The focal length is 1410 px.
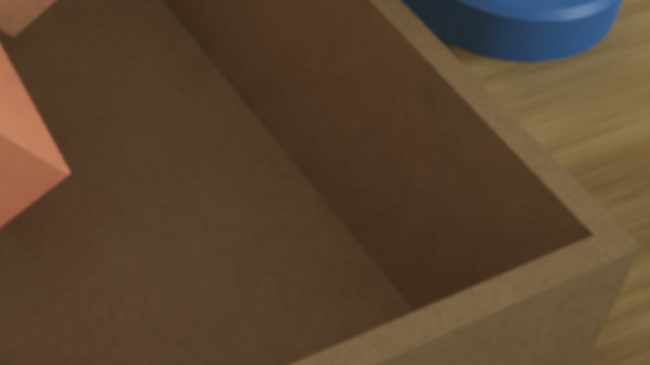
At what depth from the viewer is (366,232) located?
2.019 ft

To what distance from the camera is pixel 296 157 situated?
0.648m

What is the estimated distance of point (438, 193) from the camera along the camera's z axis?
1.830 feet

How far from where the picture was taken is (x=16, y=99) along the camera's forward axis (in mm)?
545

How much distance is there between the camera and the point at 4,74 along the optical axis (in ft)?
1.812

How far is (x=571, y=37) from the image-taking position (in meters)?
0.723
